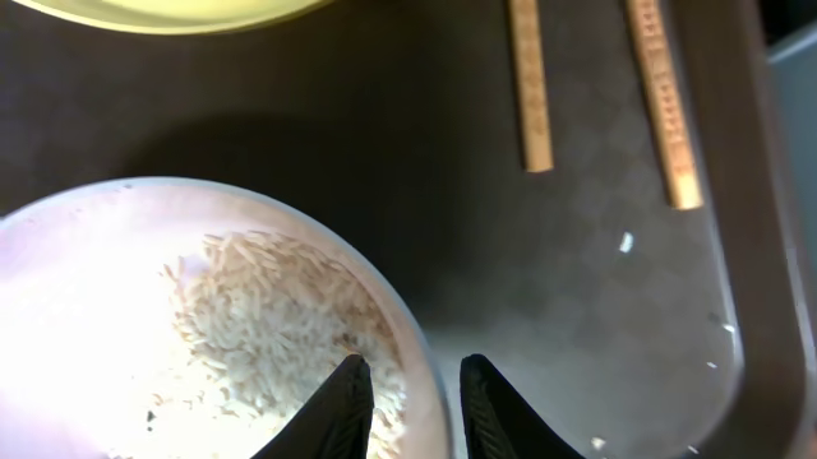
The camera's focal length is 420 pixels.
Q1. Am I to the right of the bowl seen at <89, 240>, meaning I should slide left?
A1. Yes.

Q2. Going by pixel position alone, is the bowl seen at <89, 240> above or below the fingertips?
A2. Above.

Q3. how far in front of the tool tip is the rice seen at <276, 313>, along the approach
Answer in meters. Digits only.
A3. 0.024

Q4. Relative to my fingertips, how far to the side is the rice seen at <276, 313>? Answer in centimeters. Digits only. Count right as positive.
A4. -3.7

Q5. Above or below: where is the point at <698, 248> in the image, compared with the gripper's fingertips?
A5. Above.

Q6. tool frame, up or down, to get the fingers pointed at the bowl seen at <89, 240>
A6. up

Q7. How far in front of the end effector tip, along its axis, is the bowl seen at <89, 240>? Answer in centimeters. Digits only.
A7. 2.0

